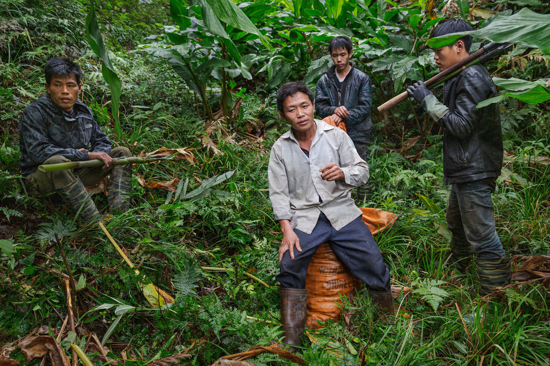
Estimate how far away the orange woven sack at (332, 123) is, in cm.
375.2
